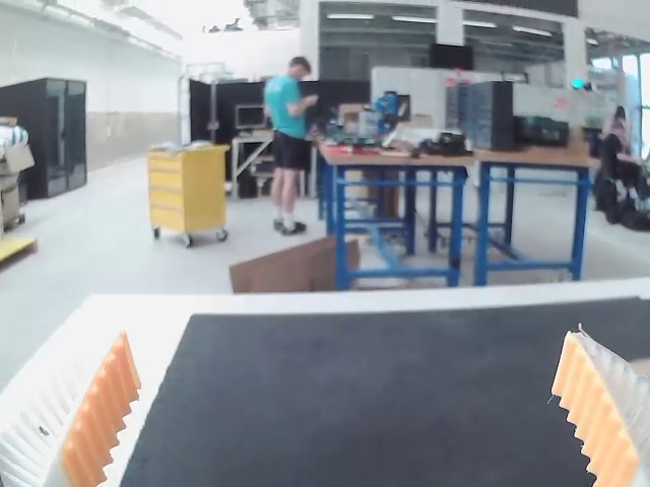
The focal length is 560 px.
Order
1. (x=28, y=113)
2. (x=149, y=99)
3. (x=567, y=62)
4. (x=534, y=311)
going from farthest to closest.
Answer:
(x=149, y=99)
(x=567, y=62)
(x=28, y=113)
(x=534, y=311)

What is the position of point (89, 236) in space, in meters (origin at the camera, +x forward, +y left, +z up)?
(5.490, 2.825, 0.183)

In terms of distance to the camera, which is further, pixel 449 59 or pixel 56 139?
pixel 449 59

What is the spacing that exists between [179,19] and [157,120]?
6.688ft

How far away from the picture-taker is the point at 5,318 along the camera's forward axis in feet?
10.07

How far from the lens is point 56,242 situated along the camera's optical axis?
5.22 metres

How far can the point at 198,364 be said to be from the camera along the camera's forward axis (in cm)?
78.5

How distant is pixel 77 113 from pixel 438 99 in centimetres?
566.8

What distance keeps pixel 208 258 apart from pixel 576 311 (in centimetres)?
407.7

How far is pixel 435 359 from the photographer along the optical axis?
81.7 centimetres

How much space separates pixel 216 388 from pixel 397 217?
4.33m

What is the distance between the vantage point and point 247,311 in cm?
102.2

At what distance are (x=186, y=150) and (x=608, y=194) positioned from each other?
5.39 metres

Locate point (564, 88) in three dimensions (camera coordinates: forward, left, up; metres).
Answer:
(8.348, -3.556, 2.747)

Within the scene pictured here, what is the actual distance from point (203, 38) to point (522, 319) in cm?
996.0

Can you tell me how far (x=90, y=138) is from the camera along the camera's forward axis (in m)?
8.30

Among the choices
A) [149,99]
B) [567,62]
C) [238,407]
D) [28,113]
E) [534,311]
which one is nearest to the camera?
[238,407]

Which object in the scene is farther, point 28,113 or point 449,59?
point 449,59

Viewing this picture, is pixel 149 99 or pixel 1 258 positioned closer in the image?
pixel 1 258

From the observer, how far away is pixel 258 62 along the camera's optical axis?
31.089 ft

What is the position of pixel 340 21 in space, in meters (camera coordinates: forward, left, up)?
(8.697, 0.161, 3.892)

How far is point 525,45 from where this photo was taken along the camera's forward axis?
330.93 inches

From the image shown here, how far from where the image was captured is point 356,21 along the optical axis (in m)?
8.67
